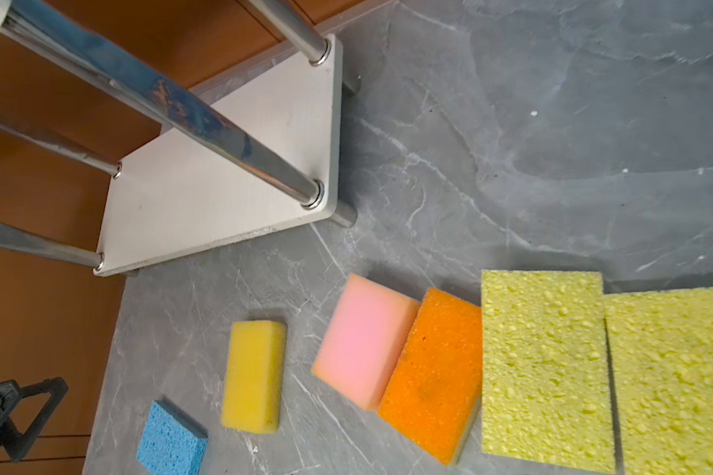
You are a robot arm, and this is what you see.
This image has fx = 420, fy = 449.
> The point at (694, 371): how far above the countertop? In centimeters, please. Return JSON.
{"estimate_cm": 1.7}
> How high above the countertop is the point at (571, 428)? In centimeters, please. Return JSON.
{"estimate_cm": 1.9}
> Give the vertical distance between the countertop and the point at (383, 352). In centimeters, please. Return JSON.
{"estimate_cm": 3.1}
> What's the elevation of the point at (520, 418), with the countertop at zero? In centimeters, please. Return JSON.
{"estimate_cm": 2.9}
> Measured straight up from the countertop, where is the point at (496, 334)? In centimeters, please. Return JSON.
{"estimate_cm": 3.4}
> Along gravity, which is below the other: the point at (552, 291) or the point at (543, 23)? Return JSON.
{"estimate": "point at (543, 23)"}
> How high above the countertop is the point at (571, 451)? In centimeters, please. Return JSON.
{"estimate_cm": 1.9}
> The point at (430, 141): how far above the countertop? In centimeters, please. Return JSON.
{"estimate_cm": 0.0}
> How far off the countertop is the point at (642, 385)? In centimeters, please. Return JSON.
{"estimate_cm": 1.6}
